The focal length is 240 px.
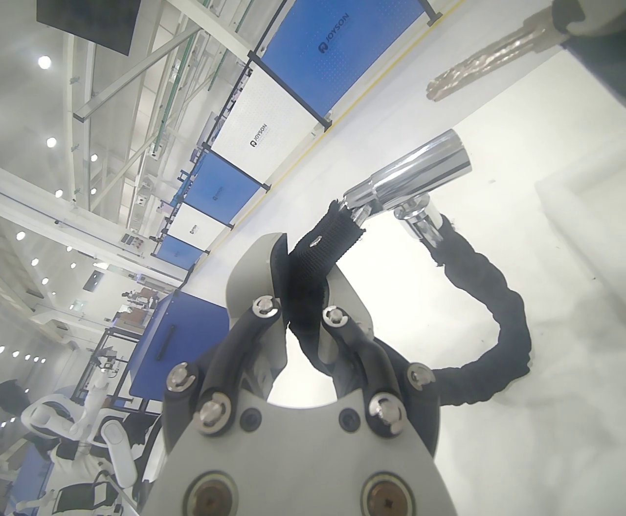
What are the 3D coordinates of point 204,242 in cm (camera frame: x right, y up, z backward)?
(-226.0, 34.9, -525.0)

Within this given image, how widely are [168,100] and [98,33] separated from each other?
190.2cm

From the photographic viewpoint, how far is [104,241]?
494.2cm

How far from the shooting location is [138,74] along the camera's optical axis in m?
3.581

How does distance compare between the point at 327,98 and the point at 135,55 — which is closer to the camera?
the point at 327,98

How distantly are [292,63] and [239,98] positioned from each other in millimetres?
776

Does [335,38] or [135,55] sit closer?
[335,38]

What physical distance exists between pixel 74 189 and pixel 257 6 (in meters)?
4.964

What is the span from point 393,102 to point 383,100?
0.194 meters

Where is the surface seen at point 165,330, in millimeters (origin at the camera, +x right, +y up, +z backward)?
(-568, -296, -935)

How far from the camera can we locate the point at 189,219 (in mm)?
4692

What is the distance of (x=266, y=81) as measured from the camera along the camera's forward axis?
266.9cm

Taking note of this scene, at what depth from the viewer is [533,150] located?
0.300 m

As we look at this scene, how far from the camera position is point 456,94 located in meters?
1.421

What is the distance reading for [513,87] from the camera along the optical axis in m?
0.366

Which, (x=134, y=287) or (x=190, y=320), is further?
(x=134, y=287)

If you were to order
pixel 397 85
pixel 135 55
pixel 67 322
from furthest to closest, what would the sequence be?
1. pixel 67 322
2. pixel 135 55
3. pixel 397 85

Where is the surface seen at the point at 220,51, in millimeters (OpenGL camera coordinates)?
(-1365, 3350, -3603)

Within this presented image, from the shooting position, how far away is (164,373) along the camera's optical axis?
898mm

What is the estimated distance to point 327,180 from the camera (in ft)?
7.730

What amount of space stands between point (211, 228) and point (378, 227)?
4.908 metres

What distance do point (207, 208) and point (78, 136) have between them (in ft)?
9.046

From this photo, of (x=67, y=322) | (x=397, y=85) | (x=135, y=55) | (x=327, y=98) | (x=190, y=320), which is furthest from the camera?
(x=67, y=322)
